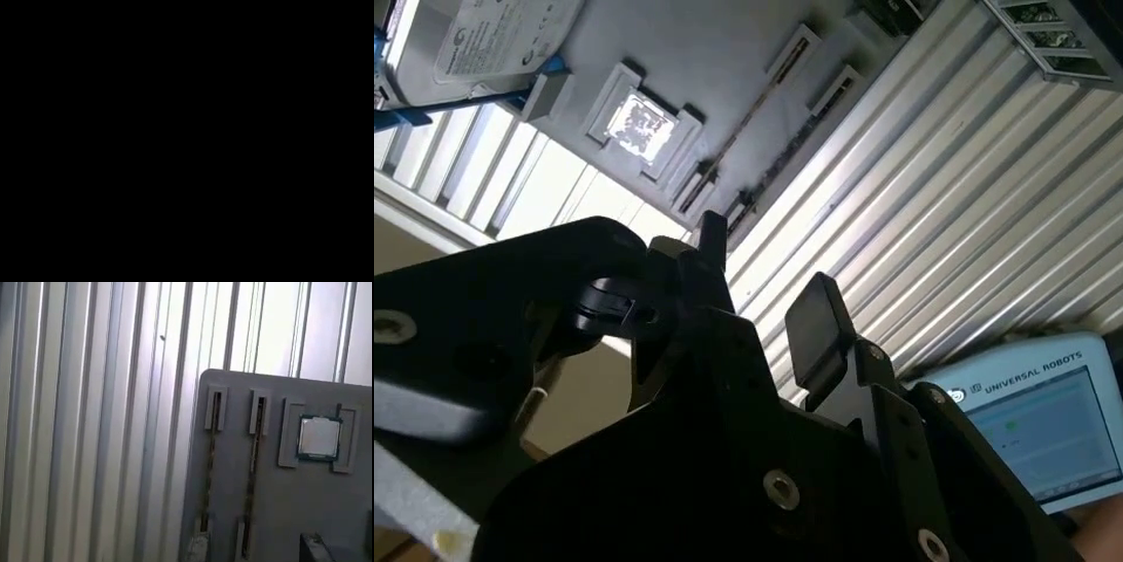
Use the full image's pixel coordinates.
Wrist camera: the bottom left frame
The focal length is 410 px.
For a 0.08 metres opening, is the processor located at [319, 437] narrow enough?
yes

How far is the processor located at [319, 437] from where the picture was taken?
approx. 34.0 centimetres

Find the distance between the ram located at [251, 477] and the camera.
approx. 34.9 centimetres

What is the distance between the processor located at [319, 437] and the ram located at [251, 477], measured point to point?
approx. 6.7 centimetres

